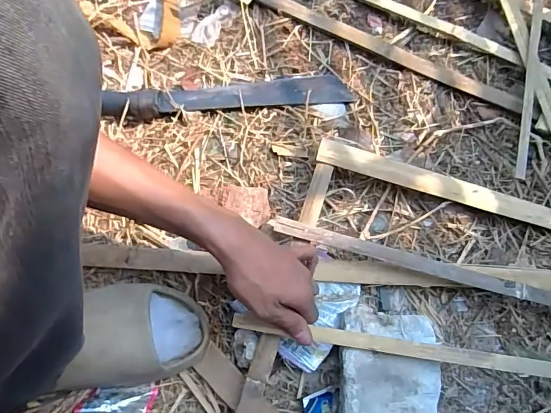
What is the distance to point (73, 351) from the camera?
0.352 m

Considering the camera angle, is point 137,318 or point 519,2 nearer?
point 137,318

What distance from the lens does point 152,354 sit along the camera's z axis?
444 mm

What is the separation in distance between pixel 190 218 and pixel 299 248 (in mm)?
136

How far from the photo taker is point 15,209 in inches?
7.30

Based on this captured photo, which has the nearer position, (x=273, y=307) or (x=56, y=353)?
(x=56, y=353)

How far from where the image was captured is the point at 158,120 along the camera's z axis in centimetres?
57.5

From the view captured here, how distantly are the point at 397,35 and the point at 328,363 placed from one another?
463mm

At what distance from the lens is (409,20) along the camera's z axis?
0.598 m

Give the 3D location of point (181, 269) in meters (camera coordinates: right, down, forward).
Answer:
(-0.109, 0.075, 0.499)

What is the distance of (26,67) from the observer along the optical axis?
143 millimetres

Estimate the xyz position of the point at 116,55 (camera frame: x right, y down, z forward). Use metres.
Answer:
(-0.214, -0.204, 0.616)

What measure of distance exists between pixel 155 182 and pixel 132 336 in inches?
7.02

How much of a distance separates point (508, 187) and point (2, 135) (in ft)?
1.770

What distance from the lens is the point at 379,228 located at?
1.698 ft

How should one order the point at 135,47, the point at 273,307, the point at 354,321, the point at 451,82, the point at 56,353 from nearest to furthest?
the point at 56,353 < the point at 273,307 < the point at 354,321 < the point at 451,82 < the point at 135,47

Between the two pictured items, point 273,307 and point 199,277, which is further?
point 199,277

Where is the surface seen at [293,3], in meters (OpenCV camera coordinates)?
(0.029, -0.284, 0.614)

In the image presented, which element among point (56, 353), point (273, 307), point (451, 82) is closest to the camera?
point (56, 353)

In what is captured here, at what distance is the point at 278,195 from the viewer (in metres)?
0.534

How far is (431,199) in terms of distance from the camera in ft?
1.685

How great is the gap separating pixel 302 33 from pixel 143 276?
1.298ft

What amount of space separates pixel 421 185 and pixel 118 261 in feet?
1.224
